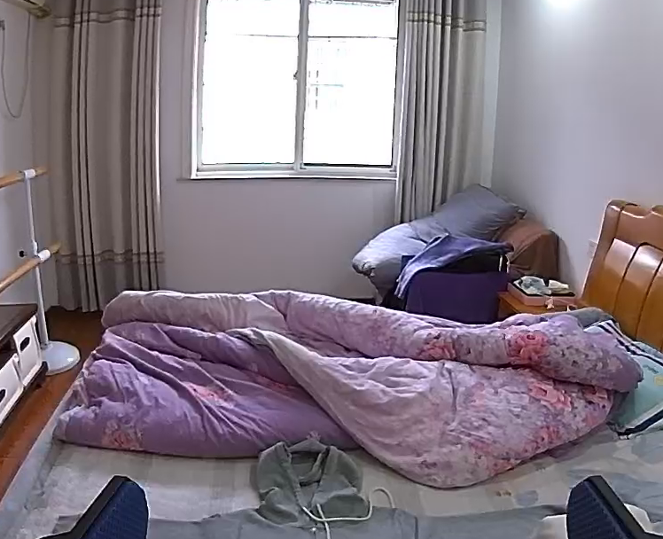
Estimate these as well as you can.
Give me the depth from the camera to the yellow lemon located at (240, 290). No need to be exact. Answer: The camera can't see the yellow lemon from here.
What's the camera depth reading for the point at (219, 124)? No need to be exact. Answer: 12 ft
